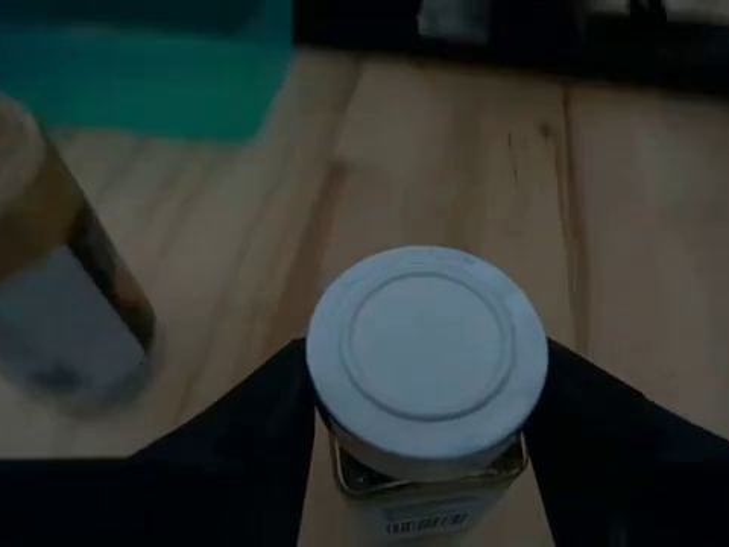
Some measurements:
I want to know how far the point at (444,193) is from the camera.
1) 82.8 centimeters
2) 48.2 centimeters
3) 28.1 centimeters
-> 3
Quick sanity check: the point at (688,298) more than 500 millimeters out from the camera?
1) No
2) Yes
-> 1
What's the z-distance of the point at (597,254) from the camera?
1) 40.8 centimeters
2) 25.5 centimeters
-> 2
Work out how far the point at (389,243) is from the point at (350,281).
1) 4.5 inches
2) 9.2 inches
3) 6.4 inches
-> 3
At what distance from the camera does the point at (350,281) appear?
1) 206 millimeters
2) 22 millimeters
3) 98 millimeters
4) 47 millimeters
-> 3
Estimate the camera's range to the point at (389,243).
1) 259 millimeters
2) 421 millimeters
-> 1
